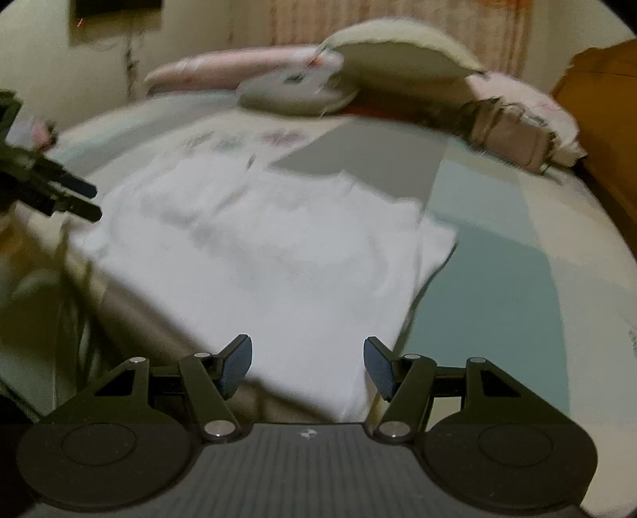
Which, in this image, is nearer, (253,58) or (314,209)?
(314,209)

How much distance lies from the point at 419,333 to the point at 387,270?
0.187ft

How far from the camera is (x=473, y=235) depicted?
1.021 feet

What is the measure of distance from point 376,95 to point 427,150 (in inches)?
14.15

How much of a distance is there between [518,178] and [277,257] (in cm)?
55.3

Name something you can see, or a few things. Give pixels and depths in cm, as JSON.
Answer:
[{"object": "grey round cushion", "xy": [295, 94], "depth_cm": 64.6}, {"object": "cream pillow", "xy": [398, 52], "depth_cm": 55.1}, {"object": "brownish bag", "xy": [514, 132], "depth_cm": 51.6}, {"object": "long pink pillow", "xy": [223, 72], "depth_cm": 96.4}]

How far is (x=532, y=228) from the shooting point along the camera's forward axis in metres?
0.336

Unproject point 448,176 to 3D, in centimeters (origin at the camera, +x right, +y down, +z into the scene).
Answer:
(23.8, -16.4, 44.1)

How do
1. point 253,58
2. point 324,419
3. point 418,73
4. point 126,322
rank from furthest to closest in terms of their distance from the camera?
point 253,58 > point 418,73 > point 126,322 > point 324,419

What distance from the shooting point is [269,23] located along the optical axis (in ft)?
6.921

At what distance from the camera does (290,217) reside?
0.968 feet

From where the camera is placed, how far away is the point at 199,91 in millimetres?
1082

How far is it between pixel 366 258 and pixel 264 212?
0.393ft

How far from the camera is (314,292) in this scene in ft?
0.726

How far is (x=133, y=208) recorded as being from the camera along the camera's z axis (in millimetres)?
320

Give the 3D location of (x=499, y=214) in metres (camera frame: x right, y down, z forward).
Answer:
(0.277, -0.084, 0.356)

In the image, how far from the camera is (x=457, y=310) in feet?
0.748

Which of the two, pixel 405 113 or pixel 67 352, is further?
pixel 405 113
